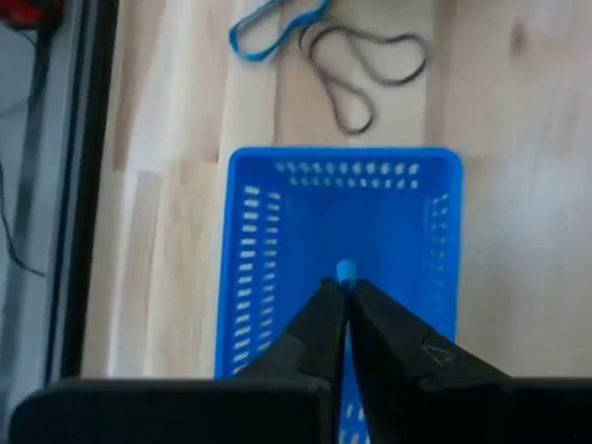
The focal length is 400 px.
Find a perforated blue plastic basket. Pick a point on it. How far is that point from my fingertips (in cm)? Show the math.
Where the fingertips would meet: at (347, 295), depth ≈ 11.0 cm
Perforated blue plastic basket: at (327, 205), depth ≈ 24.6 cm
Forward = object depth - fingertip depth = 24.6 - 11.0 = 13.6 cm
Right of the fingertips ≈ 0.0 cm
Down from the fingertips ≈ -3.2 cm
Straight-line distance = √(forward² + right² + down²) = √(13.6² + 0.0² + (-3.2)²) = 14.0 cm
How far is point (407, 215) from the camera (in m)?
0.234
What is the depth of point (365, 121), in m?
0.245
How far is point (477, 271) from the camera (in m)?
0.225
